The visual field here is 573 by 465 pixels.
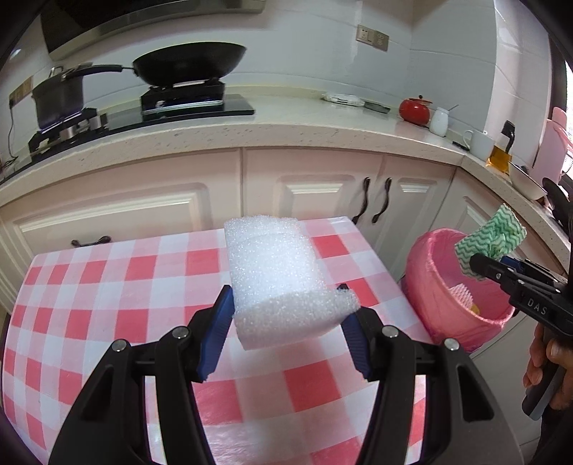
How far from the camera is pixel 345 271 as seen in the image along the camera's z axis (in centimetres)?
35.6

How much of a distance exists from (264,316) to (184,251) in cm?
30.4

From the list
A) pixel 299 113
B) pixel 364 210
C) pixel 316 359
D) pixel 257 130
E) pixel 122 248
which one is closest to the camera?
pixel 316 359

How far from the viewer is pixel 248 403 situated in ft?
0.620

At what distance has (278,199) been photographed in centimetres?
42.7

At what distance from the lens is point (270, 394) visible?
200mm

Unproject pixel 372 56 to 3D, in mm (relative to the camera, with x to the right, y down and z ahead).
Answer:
(393, -811, 695)

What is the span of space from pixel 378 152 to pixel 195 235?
1.304 feet

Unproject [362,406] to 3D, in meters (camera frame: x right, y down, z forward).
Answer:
(0.090, 0.201, 0.189)

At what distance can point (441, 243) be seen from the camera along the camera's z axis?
1.226 ft

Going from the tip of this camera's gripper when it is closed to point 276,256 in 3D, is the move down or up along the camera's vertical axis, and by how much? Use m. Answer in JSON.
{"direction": "up", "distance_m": 0.022}

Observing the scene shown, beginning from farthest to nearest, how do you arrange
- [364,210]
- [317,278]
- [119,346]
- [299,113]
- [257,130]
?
[364,210] > [299,113] > [257,130] > [317,278] > [119,346]

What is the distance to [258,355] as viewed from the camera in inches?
9.34

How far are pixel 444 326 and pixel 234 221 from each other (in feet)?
1.074

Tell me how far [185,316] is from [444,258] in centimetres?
51.4

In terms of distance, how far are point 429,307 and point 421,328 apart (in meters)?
0.035

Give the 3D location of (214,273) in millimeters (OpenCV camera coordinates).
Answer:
(-110, 59, 328)

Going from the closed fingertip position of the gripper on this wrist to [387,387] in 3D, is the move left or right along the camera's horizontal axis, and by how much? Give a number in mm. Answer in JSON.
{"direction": "right", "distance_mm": 31}

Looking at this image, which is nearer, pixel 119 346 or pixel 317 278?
pixel 119 346

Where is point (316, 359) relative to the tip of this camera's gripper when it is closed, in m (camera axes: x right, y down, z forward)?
(0.038, 0.117, 0.108)

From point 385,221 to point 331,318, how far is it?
51.9 centimetres

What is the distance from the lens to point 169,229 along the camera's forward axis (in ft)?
1.304

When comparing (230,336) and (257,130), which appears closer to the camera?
(230,336)

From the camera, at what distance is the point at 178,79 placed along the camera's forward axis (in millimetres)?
382

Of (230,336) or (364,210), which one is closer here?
(230,336)

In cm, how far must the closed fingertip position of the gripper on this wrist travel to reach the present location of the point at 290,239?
3.4

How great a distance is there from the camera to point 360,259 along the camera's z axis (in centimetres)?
37.9
